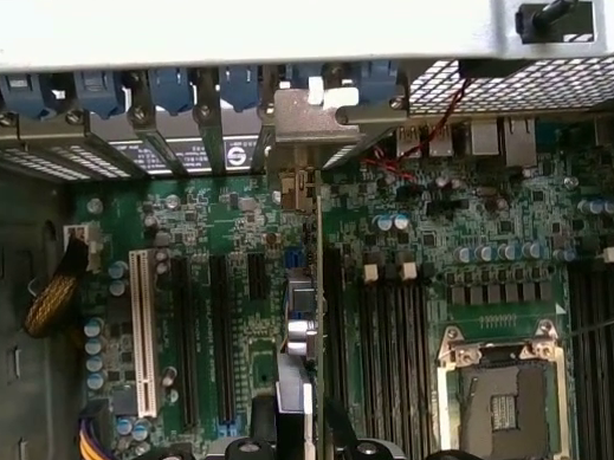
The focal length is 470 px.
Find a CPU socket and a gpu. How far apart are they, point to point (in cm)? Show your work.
CPU socket: at (505, 399), depth: about 26.2 cm
Gpu: at (296, 334), depth: about 13.8 cm
Difference across the image: about 14.4 cm
Depth difference = 26.2 - 13.8 = 12.4 cm
Total distance = sqrt(difference across the image^2 + depth difference^2) = sqrt(14.4^2 + 12.4^2) = 19.0 cm
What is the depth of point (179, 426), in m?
0.250
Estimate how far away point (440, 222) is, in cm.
26.2
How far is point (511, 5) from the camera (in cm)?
11.1
